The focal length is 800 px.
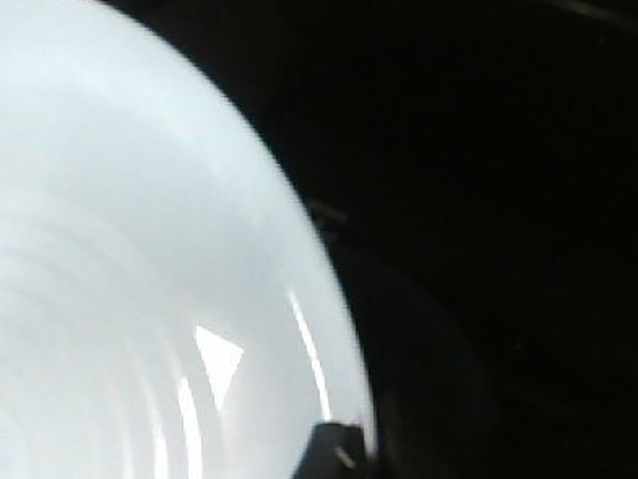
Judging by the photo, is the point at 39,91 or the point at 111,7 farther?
the point at 111,7

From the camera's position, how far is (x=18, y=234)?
0.490ft

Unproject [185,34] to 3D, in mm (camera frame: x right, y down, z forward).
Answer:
(-42, -64, 257)

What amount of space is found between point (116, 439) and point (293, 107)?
4.93 inches

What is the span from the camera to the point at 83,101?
0.14 metres

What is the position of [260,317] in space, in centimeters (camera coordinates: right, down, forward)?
(-1.0, 1.3, 13.2)

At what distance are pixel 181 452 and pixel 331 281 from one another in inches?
1.68

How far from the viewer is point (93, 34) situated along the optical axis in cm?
14.0

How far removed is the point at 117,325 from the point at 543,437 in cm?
10.6

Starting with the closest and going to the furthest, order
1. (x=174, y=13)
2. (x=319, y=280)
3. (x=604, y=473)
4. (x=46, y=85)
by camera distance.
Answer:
1. (x=319, y=280)
2. (x=46, y=85)
3. (x=604, y=473)
4. (x=174, y=13)

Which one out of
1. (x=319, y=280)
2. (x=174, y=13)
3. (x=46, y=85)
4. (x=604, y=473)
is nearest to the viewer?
(x=319, y=280)

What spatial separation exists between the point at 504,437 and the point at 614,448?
2.6cm

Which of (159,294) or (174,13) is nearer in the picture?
(159,294)

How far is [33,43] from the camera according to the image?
0.470ft

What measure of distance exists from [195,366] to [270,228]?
1.13 inches

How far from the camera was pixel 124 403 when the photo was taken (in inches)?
5.59

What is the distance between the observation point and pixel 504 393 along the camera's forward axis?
0.642 ft

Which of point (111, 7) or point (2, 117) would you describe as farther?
point (111, 7)

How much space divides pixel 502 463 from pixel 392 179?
0.267ft

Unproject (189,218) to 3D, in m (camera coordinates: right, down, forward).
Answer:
(-0.022, -0.004, 0.139)

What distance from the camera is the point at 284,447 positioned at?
0.421ft

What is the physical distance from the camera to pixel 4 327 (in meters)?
0.15

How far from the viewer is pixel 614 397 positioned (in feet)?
0.62
